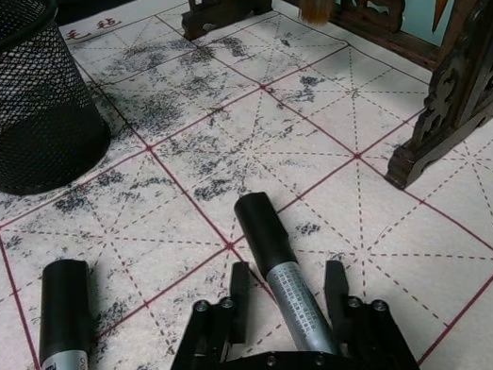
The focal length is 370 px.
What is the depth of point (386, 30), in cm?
23.6
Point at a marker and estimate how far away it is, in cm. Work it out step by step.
Pixel: (66, 321)
Opposite edges: (41, 322), (90, 322)
Size in the image = 90 − 41 = 49 px
True size ≈ 2.1 cm
Depth = focal length × true size ÷ size in the image = 370 × 2.1 ÷ 49 = 15.9 cm
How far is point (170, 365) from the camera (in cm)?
16.2
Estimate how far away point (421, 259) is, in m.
0.19
